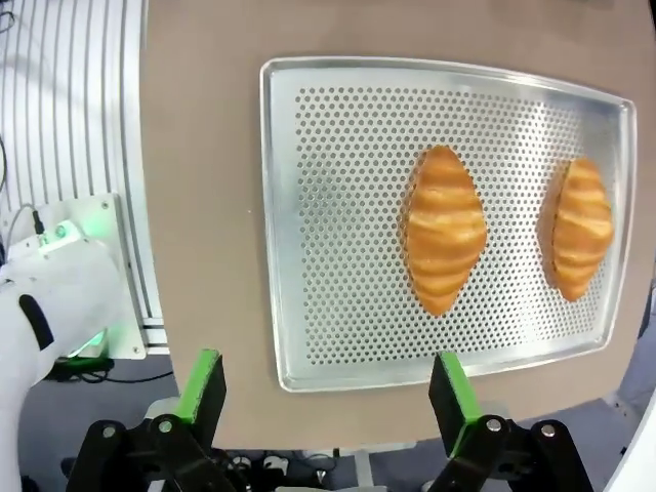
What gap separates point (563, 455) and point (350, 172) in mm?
271

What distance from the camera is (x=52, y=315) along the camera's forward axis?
313 millimetres

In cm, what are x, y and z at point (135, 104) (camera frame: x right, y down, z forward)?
(-24.8, -19.1, 40.5)

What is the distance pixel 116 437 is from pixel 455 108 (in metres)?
0.330

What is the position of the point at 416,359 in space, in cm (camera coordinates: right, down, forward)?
(8.9, 10.8, 36.1)

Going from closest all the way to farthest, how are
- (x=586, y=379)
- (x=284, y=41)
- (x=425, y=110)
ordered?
(x=284, y=41)
(x=425, y=110)
(x=586, y=379)

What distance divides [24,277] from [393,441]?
1.507ft

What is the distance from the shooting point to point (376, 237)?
0.326 metres

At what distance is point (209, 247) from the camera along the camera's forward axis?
322 millimetres

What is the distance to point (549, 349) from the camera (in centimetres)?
37.3

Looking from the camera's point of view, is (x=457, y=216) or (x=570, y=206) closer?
(x=457, y=216)

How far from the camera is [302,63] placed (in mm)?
278

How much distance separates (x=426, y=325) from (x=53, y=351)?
0.394m

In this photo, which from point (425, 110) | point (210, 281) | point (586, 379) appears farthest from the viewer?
point (586, 379)

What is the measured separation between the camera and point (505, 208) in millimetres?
326

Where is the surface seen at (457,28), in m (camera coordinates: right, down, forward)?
(0.117, -0.205, 0.281)

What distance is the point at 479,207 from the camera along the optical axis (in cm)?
28.8

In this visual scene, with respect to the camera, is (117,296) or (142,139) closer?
(142,139)

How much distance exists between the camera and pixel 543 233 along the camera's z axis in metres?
0.335

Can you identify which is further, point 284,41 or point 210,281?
point 210,281

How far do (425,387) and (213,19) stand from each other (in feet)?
1.372

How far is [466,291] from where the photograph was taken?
1.132 feet

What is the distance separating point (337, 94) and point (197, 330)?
254mm
